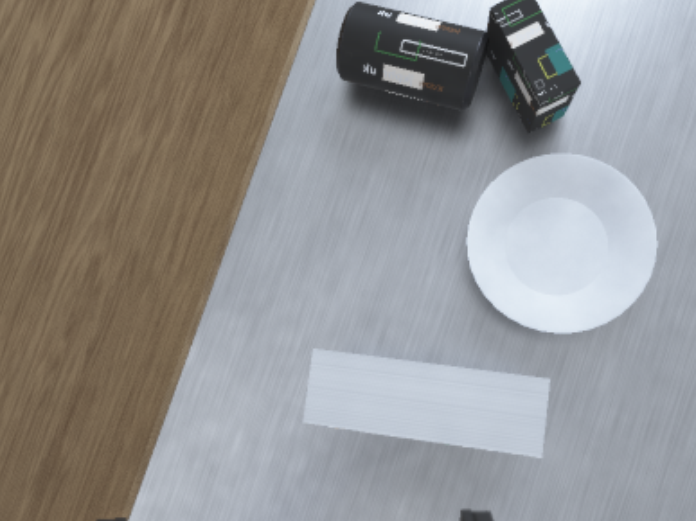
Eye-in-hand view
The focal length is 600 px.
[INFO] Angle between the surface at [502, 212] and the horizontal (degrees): 28
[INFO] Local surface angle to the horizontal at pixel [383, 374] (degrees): 0
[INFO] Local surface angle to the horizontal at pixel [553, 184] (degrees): 28
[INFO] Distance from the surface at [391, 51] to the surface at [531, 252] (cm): 21.1
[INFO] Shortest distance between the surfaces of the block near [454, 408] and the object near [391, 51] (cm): 22.6
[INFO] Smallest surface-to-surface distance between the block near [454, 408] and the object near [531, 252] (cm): 4.1
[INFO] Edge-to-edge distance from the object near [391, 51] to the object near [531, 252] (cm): 6.6
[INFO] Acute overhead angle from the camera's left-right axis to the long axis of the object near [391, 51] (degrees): 18
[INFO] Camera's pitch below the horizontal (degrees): 77
